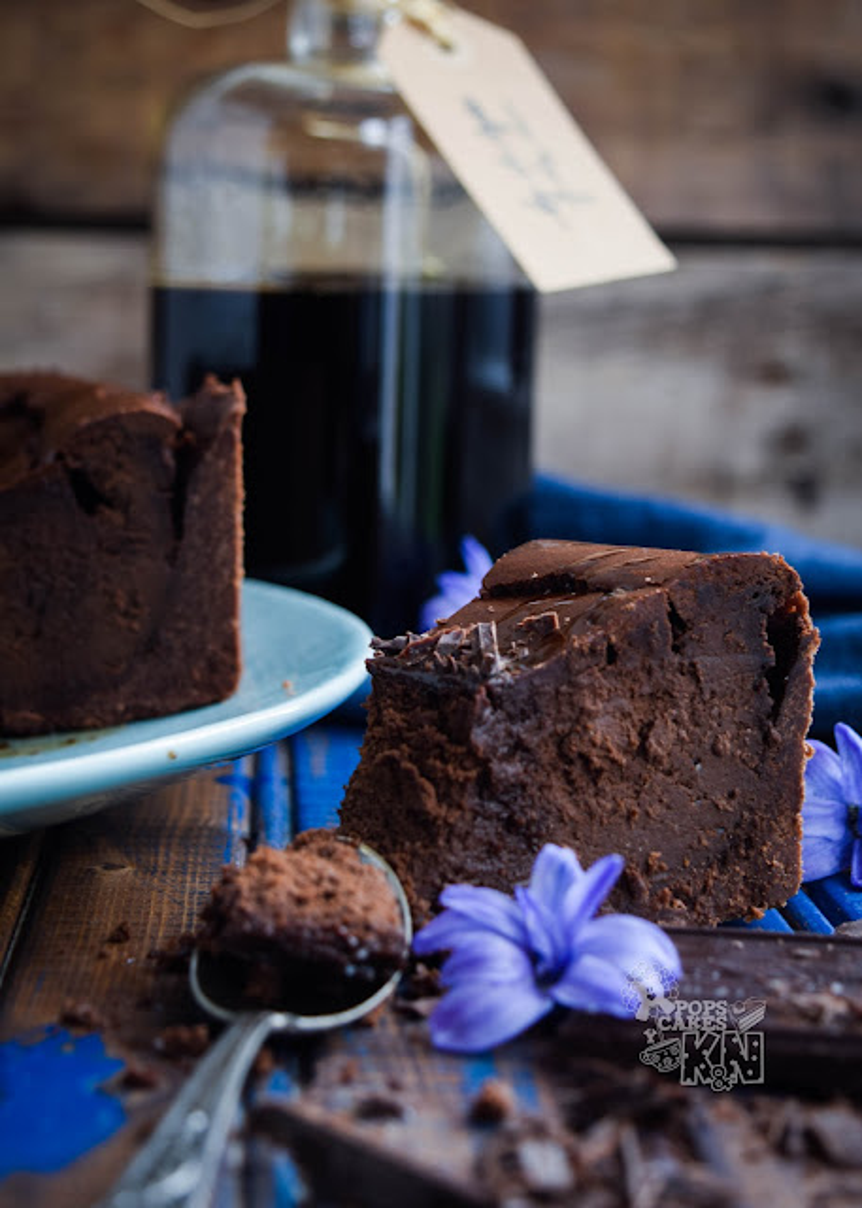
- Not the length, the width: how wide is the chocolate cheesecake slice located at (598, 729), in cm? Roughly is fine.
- 6 centimetres
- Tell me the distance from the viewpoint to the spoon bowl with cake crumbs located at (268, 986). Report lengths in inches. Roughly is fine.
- 12 inches
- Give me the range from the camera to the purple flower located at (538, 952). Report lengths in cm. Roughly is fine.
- 30 centimetres
